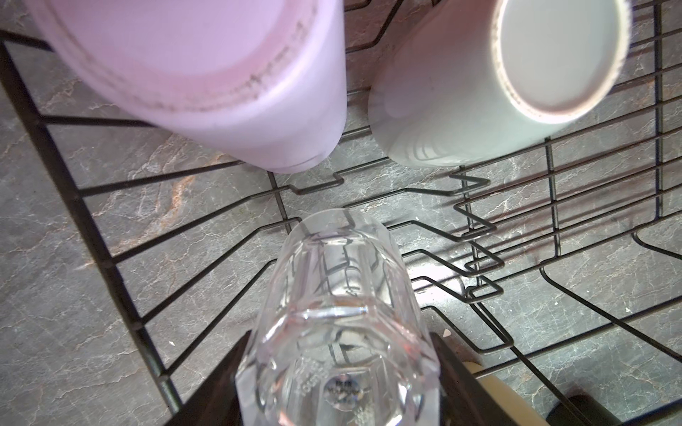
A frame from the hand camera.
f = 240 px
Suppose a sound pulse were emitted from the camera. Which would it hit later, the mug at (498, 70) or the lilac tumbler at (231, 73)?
the mug

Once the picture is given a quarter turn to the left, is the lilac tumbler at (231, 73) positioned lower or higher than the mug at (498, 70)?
lower

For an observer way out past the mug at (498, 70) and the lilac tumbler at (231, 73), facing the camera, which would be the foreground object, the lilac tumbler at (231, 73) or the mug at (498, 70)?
the mug

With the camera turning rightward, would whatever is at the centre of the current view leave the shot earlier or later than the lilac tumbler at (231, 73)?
later

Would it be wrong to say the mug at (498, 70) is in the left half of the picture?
yes

